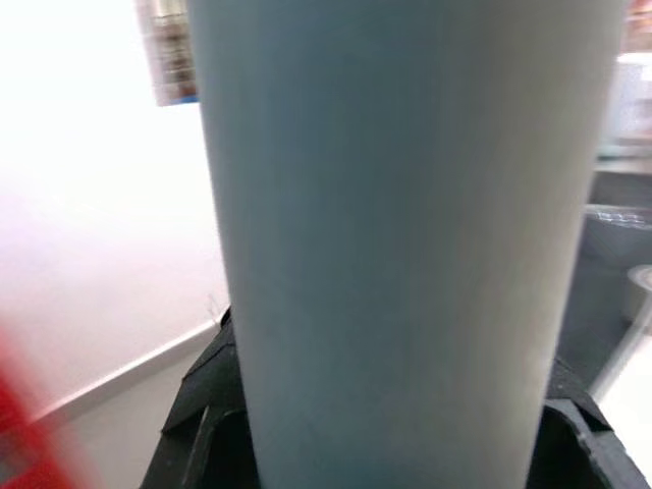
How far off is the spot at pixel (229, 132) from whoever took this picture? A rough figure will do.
2 inches
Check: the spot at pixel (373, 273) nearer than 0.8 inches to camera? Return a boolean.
false
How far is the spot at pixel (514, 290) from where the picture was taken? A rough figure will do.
2 inches
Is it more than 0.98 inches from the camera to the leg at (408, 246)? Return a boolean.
true
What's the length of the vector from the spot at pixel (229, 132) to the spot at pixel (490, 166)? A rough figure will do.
1 inch
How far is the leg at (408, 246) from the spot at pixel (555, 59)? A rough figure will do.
1 inch
